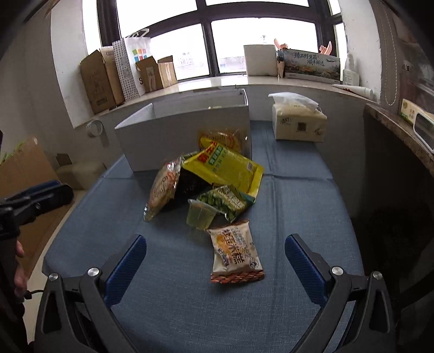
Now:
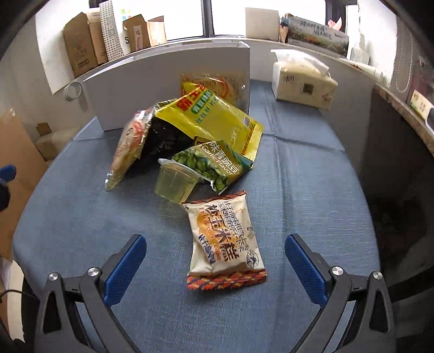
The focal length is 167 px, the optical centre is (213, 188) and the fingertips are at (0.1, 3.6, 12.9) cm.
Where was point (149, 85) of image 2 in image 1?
[172, 138]
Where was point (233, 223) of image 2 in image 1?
[240, 240]
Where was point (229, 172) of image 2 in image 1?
[237, 207]
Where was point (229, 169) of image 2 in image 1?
[237, 205]
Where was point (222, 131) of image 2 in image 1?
[232, 176]
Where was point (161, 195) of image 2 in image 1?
[190, 224]
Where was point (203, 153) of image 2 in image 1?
[219, 194]
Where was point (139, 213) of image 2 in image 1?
[173, 237]
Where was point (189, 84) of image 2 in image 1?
[205, 140]
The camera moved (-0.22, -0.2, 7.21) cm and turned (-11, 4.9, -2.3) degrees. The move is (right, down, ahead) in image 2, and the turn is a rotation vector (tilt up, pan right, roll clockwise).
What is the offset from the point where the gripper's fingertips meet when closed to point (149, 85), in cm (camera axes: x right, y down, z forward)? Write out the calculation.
Match in image 1: (172, 138)
Lens distortion: too large to triangulate
Depth by eye ~ 20.5 cm
Right of the camera ~ -9.8 cm
Down from the camera ~ -15.6 cm
From the fingertips = (right, down, depth) - fingertips = (-9.8, -15.6, 20.5) - (0.1, 3.6, 12.9) = (-9.9, -19.2, 7.6) cm
Would closing now pinch that exact spot? no
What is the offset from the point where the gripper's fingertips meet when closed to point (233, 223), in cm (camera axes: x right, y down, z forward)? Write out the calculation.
Match in image 1: (240, 240)
Lens distortion: too large to triangulate
Depth by eye ~ 12.6 cm
Right of the camera = (x - centre x) * depth / focal length = (233 - 213) * 12.6 / 167 = 1.5 cm
Down from the camera = (y - centre y) * depth / focal length = (223 - 188) * 12.6 / 167 = 2.6 cm
From the fingertips = (right, down, depth) - fingertips = (1.5, 2.6, 12.6) - (0.1, 3.6, 12.9) = (1.4, -1.0, -0.3) cm
Would closing now pinch that exact spot? maybe
